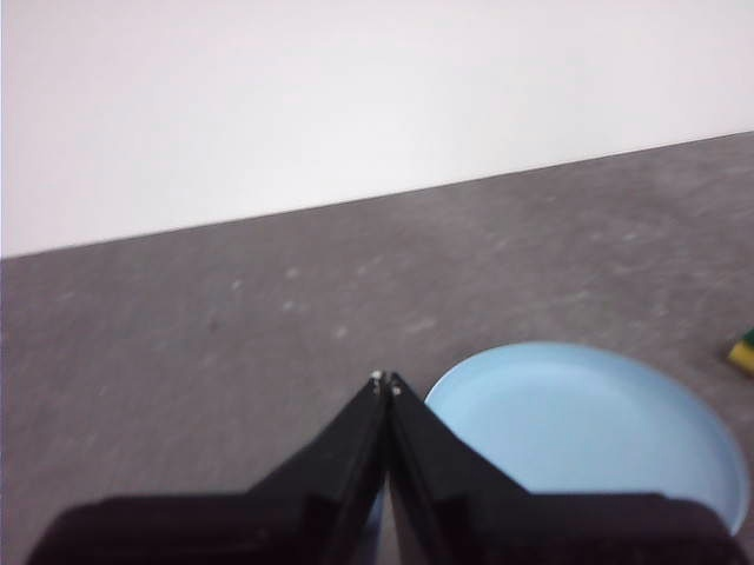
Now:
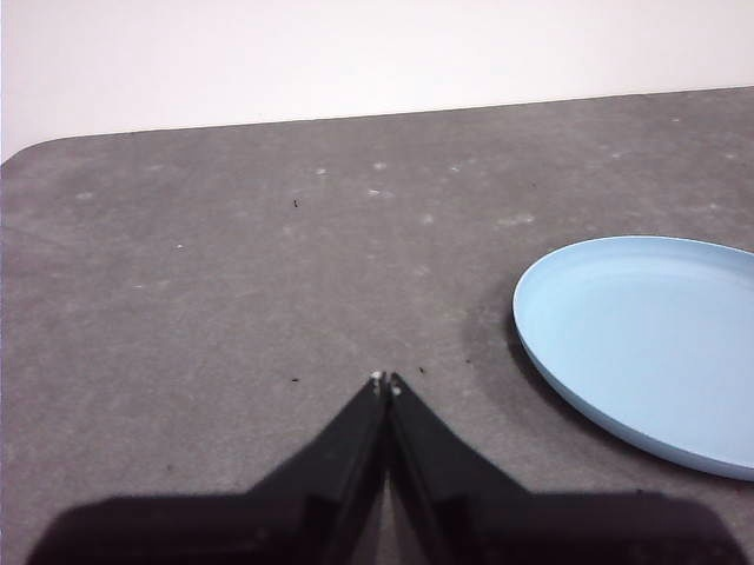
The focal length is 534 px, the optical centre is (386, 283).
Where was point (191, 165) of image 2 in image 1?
[105, 289]
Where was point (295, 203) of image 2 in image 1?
[213, 326]
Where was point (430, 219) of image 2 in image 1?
[343, 332]
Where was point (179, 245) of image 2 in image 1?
[102, 391]
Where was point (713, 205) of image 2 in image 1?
[583, 293]
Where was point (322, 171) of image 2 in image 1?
[237, 284]
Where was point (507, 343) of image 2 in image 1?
hidden
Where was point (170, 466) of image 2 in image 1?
out of view
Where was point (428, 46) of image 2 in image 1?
[327, 148]
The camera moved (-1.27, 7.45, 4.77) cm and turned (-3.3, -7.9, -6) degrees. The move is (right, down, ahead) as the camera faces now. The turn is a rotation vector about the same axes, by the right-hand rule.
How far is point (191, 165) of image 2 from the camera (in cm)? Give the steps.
In image 1: (105, 289)
Lens distortion: small
Without the rotation = (105, 289) rotated by (3.3, 7.9, 6) degrees = (195, 235)
Shift in y = 235 - 165 = 70 px
Pixels from centre = 235 - 283 = -48 px
Depth = (focal length * move down - pixels from centre * move ahead) / shift = (534 * 7.45 - (-48) * 4.77) / 70 = (3978.3 - (-228.96)) / 70 = 4207.26 / 70 = 60.1 cm
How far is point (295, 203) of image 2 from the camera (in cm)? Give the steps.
In image 1: (213, 326)
Lens distortion: small
Without the rotation = (213, 326) rotated by (3.3, 7.9, 6) degrees = (290, 280)
Shift in y = 280 - 203 = 77 px
Pixels from centre = 280 - 283 = -3 px
Depth = (focal length * move down - pixels from centre * move ahead) / shift = (534 * 7.45 - (-3) * 4.77) / 77 = (3978.3 - (-14.31)) / 77 = 3992.61 / 77 = 51.9 cm
